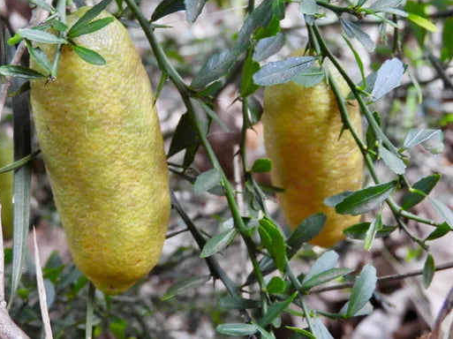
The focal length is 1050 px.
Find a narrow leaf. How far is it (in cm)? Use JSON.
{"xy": [20, 186], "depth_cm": 26.6}
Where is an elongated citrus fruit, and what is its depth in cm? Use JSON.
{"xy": [105, 158], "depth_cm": 25.5}
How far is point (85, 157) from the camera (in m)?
0.253
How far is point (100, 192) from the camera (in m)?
0.258
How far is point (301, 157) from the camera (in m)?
0.292
